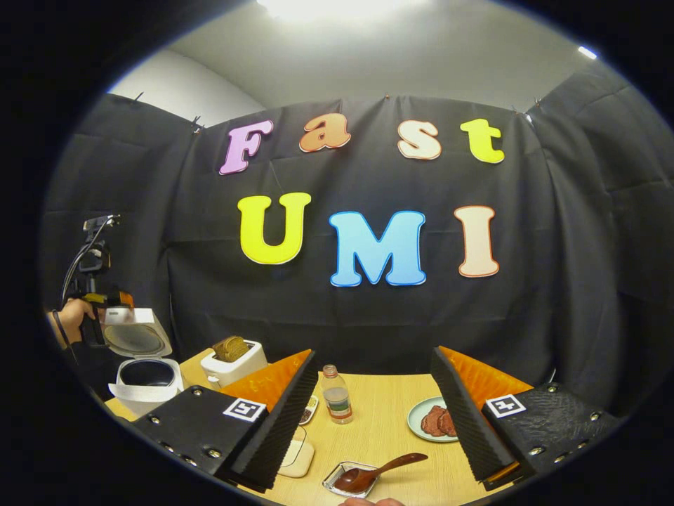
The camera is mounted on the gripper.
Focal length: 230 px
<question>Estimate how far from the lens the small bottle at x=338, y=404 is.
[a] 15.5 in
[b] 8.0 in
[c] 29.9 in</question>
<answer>a</answer>
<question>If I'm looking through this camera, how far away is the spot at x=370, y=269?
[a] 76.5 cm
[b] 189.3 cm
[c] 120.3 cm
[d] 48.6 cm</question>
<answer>a</answer>
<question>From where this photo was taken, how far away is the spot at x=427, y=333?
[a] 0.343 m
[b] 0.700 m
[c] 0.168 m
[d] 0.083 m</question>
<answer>b</answer>
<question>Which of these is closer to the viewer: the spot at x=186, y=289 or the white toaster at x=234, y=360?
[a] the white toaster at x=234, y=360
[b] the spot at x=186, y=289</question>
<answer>a</answer>
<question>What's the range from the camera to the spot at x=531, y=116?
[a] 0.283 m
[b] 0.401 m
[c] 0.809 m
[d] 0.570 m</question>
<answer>d</answer>
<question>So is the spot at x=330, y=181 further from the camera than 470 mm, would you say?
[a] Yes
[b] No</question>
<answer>a</answer>
